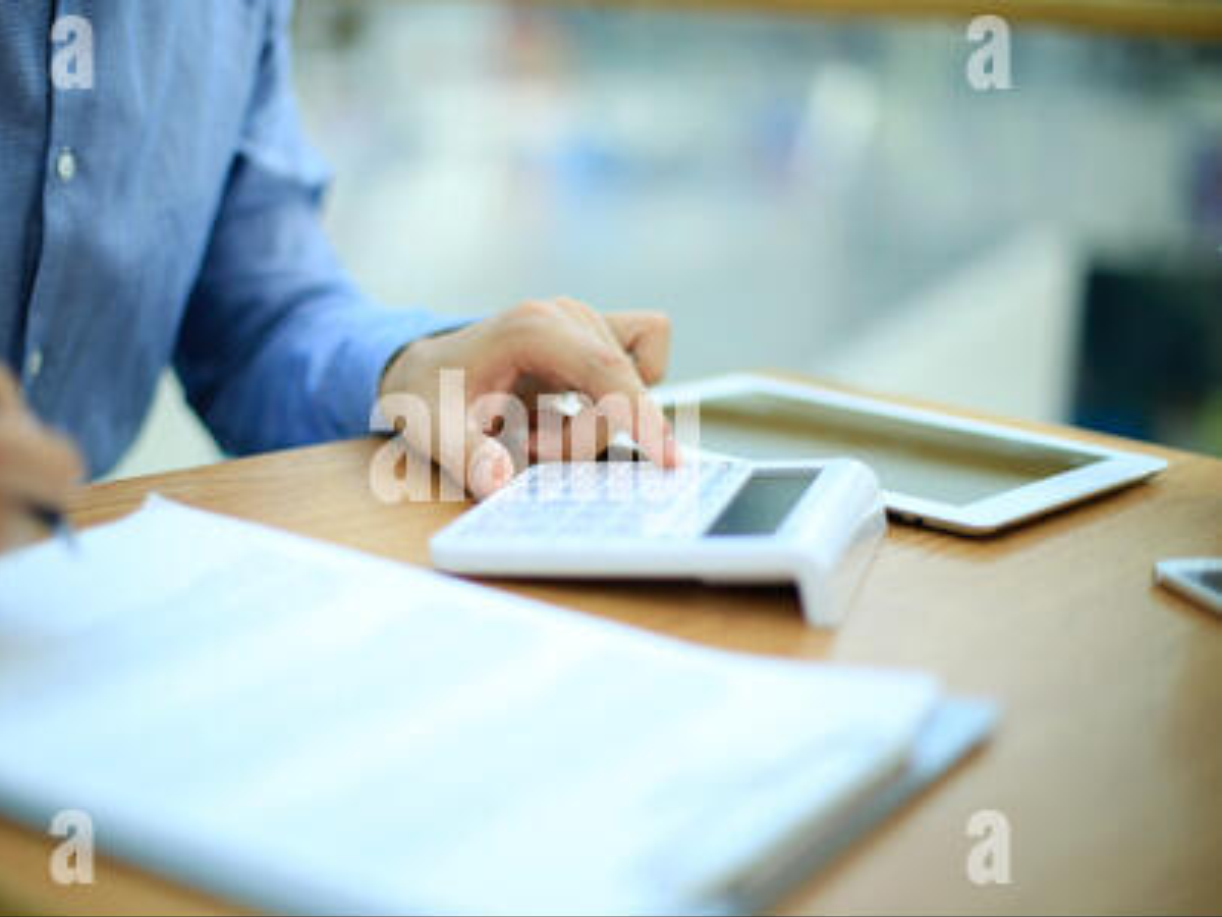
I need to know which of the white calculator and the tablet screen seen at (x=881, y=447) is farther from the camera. The tablet screen.
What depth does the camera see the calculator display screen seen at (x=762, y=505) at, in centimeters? Approximately 77.0 centimetres.
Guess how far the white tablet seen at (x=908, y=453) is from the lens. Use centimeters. Approximately 89.0 centimetres.
